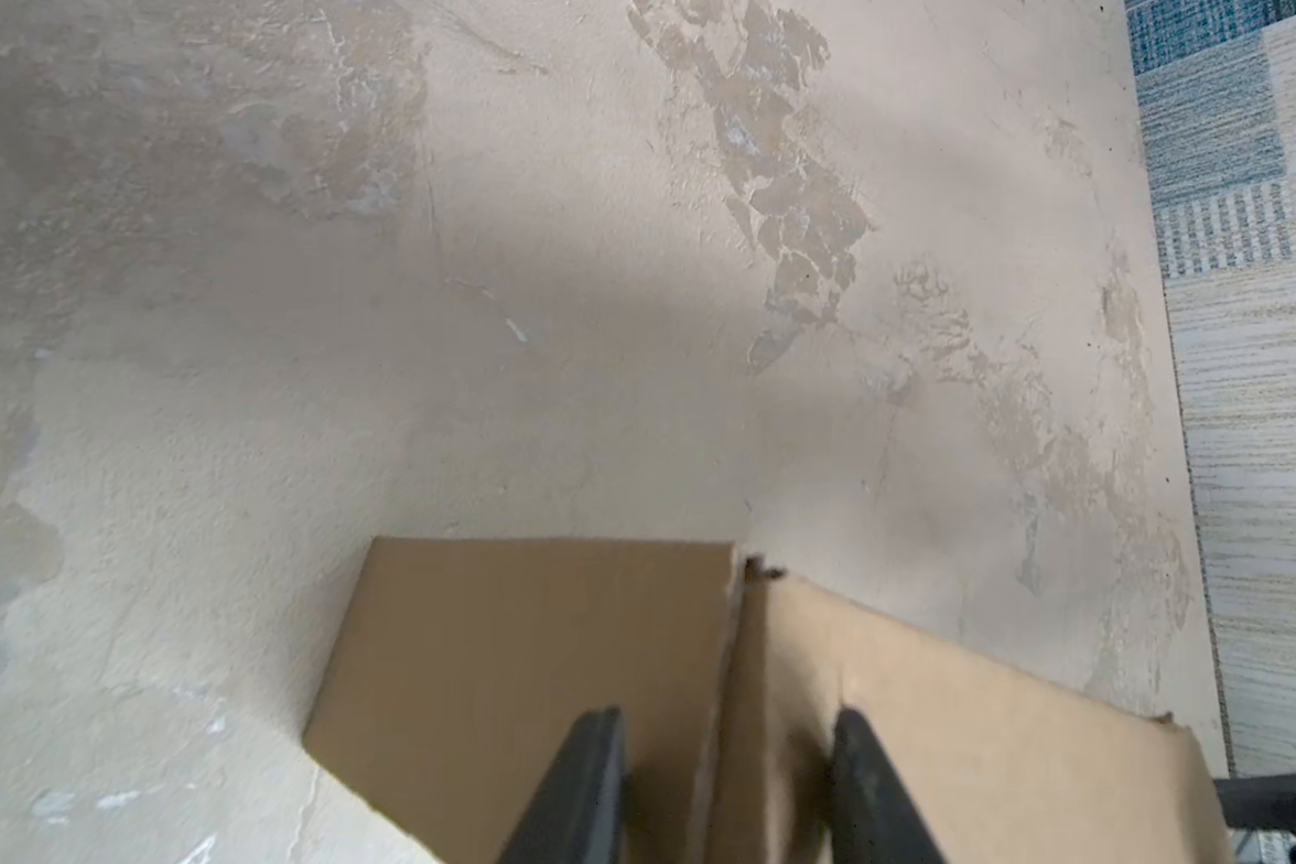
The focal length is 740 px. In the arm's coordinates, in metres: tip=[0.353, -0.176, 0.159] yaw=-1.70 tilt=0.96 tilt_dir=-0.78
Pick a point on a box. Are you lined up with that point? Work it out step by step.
Box: pixel (493, 636)
Spot straight below the gripper: (712, 759)
Offset right in the picture ≈ -0.003 m
Offset up in the picture ≈ 0.010 m
Picture right, in the arm's axes = (cos(yaw), sin(yaw)) = (cos(-1.70), sin(-1.70)) = (-0.129, -0.992)
Picture up, in the arm's axes = (-sin(yaw), cos(yaw)) = (0.992, -0.129)
Move = offset right * picture right + offset up * picture up = -0.003 * (-0.129, -0.992) + 0.010 * (0.992, -0.129) = (0.010, 0.002) m
Goal = tip + move = (0.353, -0.176) + (0.010, 0.002) = (0.363, -0.174) m
Length of the move = sqrt(0.010^2 + 0.002^2) = 0.010 m
Lined up (within 0.02 m)? 0.010 < 0.02, so yes
